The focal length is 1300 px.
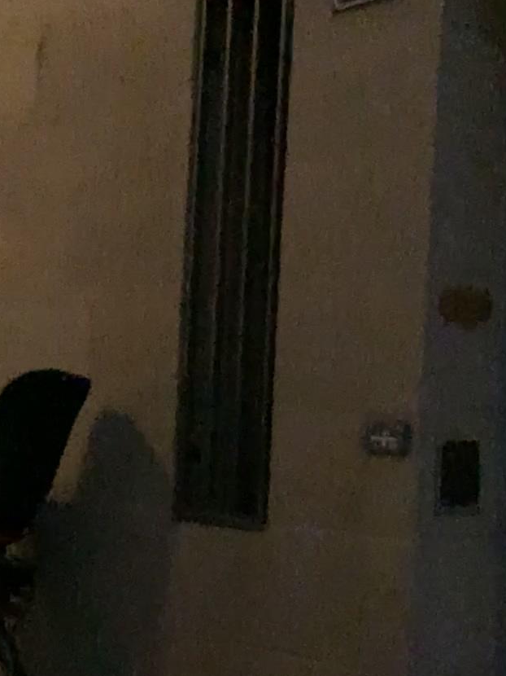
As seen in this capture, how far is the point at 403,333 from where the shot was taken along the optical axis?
288 centimetres

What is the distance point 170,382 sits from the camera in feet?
11.3

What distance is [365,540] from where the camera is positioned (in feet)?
9.39

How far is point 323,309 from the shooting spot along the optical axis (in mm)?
3003

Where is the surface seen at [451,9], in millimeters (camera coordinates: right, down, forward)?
(440, -730, 2955)

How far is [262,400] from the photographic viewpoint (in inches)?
125

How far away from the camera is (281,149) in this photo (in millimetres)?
3170

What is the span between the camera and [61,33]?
384cm

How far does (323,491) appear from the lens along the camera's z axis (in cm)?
297

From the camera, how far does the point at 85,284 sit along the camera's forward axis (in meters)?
3.68
